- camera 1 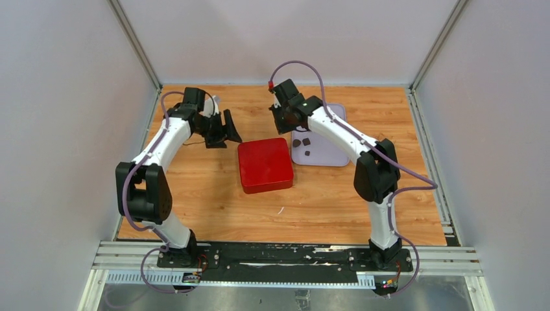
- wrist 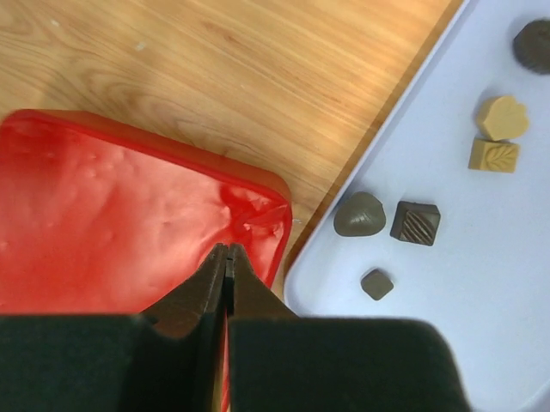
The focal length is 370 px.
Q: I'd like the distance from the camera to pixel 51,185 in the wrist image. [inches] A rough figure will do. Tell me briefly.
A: Maybe 8 in.
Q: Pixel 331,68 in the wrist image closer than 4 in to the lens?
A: No.
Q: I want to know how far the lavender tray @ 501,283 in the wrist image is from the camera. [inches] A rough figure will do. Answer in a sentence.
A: Its depth is about 11 in.
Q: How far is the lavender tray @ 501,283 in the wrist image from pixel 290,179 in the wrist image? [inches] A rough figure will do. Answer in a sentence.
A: My estimate is 7 in.
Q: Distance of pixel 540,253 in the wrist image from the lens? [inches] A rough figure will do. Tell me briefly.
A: Roughly 11 in from the viewpoint.
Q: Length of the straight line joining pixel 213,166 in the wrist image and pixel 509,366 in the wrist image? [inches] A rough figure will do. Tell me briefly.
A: Looks like 11 in.
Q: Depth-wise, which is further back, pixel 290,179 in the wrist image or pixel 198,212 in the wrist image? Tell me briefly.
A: Pixel 290,179 in the wrist image.
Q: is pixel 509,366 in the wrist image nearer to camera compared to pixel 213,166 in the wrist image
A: No.
